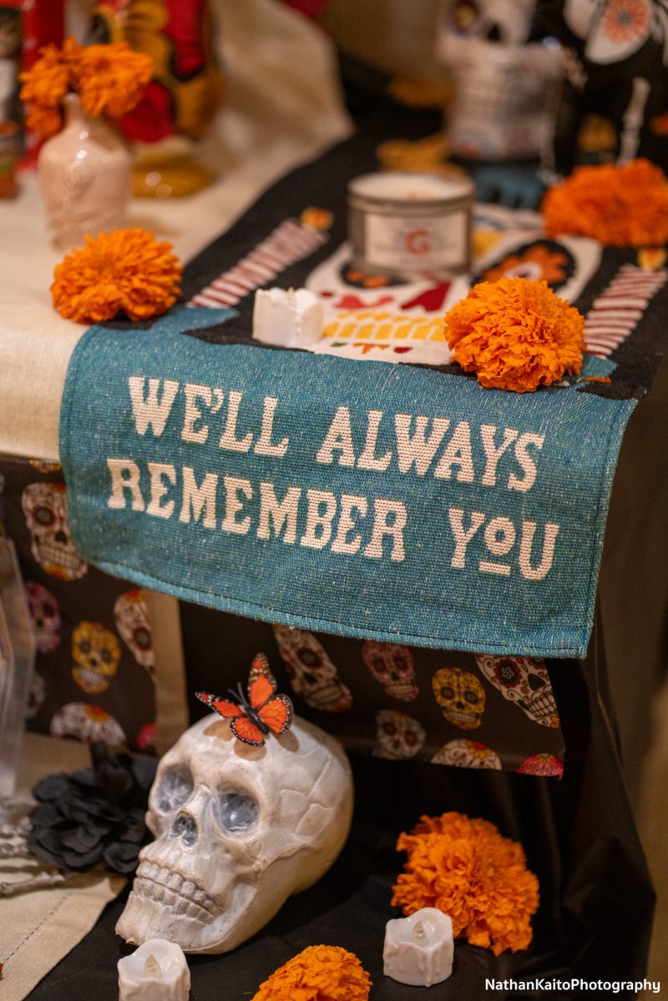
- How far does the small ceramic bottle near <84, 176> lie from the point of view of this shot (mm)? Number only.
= 1250
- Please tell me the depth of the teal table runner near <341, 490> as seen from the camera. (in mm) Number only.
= 1084
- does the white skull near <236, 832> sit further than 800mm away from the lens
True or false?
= true
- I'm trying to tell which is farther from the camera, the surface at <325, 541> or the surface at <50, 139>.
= surface at <50, 139>
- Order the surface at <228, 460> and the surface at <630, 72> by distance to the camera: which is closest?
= surface at <228, 460>
